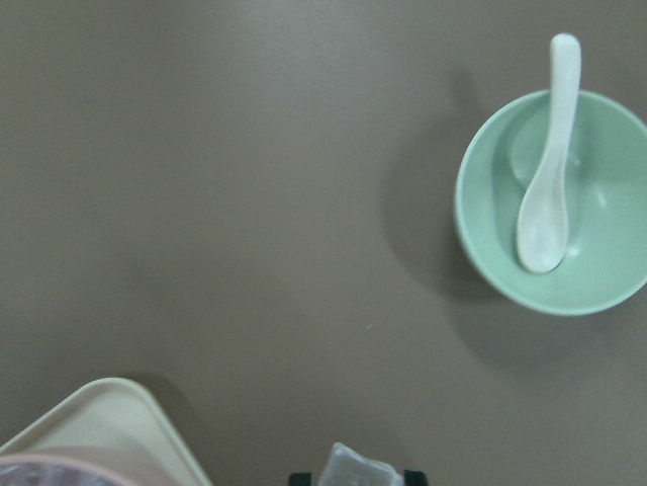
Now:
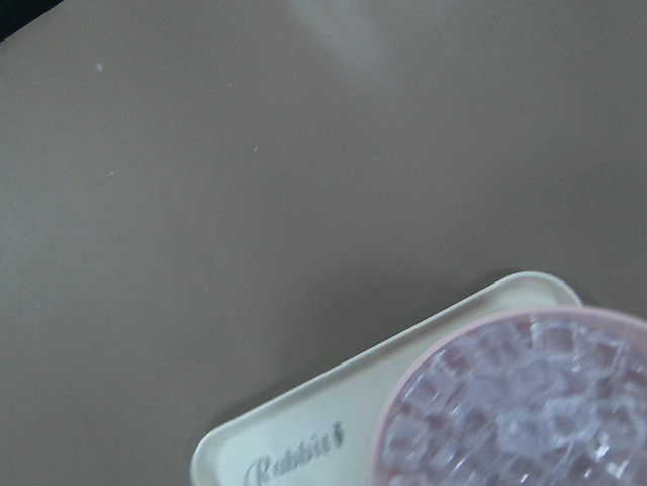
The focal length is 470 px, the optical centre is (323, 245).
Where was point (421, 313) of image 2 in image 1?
[15, 423]
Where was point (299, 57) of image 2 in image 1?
out of view
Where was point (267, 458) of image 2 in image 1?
out of view
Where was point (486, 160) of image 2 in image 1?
[71, 254]
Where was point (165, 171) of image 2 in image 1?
out of view
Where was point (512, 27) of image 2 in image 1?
[87, 115]
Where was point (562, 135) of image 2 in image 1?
[143, 221]
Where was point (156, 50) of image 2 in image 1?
out of view
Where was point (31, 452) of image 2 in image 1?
out of view
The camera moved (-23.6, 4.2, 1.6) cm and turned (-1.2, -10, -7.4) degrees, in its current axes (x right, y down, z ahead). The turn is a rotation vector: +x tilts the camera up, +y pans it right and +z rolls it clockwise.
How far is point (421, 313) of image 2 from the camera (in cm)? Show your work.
In image 1: (15, 423)
Lens distortion: small
Without the rotation = (15, 423) rotated by (1.2, 10, 7.4) degrees = (106, 364)
Parallax in x = 106 - 421 = -315 px
Pixels from centre = 106 - 323 = -217 px
Depth = (focal length · move right - pixels from centre · move ahead) / parallax = (470 · (-23.6) - (-217) · 1.6) / (-315) = (-11092 - (-347.2)) / (-315) = -10744.8 / (-315) = 34.1 cm
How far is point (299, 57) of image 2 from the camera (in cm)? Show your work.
In image 1: out of view, so can't triangulate
Depth by eye ≈ 37.0 cm
